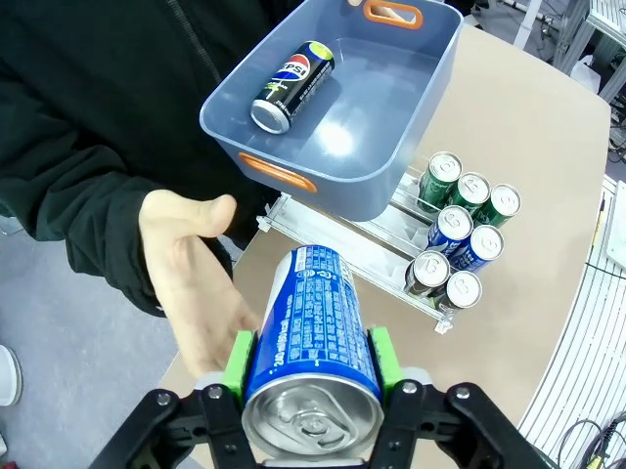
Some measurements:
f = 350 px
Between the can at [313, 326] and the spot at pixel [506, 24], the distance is 2.75 meters.
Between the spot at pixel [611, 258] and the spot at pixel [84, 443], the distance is 2.31 meters.
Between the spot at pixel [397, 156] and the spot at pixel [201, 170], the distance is 0.34 meters.
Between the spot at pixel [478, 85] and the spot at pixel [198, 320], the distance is 0.77 meters.
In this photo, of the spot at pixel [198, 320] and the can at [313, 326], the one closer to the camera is the can at [313, 326].
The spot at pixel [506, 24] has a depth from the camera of 1.93 meters.
